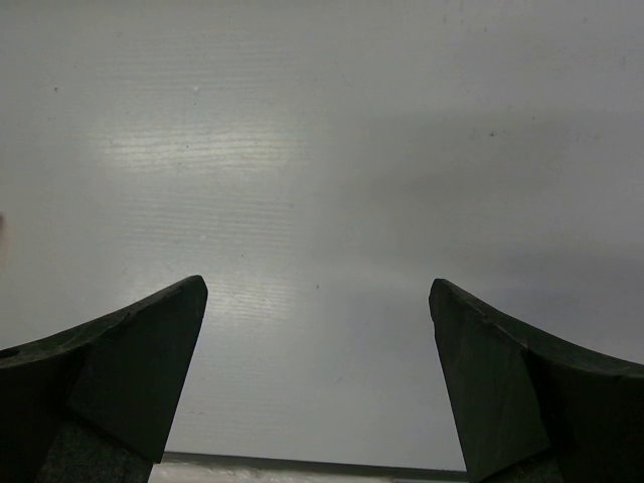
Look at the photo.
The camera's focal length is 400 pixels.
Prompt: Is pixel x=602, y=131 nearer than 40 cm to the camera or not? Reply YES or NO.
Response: YES.

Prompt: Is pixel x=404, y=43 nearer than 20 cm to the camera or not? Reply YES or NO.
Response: NO.

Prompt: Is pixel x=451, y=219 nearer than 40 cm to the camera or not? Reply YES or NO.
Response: YES.

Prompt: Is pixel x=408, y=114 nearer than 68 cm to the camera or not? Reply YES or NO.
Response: YES.

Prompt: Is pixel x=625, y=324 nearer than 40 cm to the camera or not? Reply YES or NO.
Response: YES.

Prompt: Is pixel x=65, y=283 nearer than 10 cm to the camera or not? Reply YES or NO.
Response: NO.

